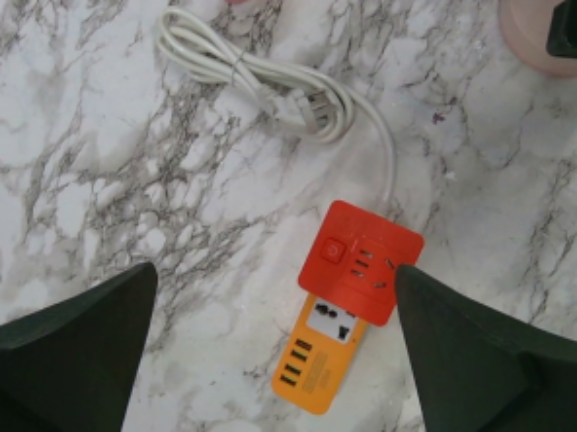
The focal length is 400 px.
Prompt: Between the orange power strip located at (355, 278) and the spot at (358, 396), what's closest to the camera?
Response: The orange power strip located at (355, 278)

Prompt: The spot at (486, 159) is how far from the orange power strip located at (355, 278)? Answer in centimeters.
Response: Around 15.1 cm

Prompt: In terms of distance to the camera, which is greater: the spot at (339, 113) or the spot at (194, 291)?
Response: The spot at (194, 291)

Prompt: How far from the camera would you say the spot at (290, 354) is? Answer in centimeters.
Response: Around 30.9 cm

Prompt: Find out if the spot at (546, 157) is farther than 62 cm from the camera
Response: No

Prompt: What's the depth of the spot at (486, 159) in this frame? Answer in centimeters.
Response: Around 30.3 cm

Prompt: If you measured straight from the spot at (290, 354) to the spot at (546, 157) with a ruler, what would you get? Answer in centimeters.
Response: Around 24.2 cm

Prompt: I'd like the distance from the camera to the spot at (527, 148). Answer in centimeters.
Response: Around 29.6 cm

